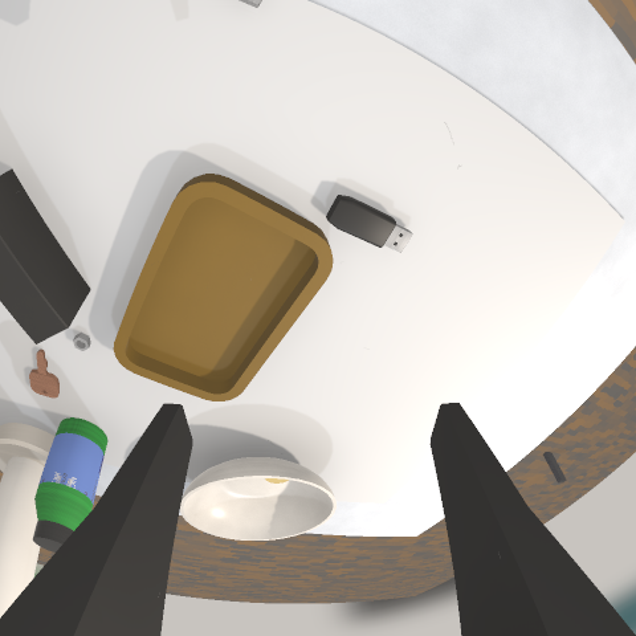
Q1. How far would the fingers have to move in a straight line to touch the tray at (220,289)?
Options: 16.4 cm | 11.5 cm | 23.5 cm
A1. 11.5 cm

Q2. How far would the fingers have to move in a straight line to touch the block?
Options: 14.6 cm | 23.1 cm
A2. 14.6 cm

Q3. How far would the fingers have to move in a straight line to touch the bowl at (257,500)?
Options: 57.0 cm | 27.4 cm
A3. 27.4 cm

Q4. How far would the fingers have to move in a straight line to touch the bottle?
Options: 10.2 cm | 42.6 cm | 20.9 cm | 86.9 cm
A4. 20.9 cm

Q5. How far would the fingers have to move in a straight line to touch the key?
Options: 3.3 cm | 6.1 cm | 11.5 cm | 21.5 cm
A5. 21.5 cm

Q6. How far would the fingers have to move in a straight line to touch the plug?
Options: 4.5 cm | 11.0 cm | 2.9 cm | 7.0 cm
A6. 11.0 cm

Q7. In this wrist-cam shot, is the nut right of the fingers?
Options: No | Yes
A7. No

